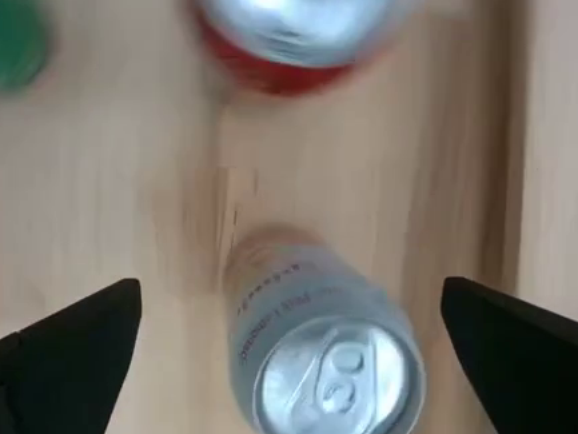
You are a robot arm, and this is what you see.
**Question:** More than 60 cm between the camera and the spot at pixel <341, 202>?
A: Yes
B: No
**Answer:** B

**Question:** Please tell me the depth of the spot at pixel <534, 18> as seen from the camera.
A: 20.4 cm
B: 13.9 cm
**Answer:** A

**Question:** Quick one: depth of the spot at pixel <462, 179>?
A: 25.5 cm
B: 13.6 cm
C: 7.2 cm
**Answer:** A

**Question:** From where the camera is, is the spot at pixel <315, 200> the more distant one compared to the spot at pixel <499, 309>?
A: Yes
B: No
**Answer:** A

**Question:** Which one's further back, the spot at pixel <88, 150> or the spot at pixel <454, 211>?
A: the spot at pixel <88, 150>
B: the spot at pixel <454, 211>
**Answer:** B

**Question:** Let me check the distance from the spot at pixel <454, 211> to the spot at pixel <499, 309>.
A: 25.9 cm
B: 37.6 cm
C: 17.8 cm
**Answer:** C

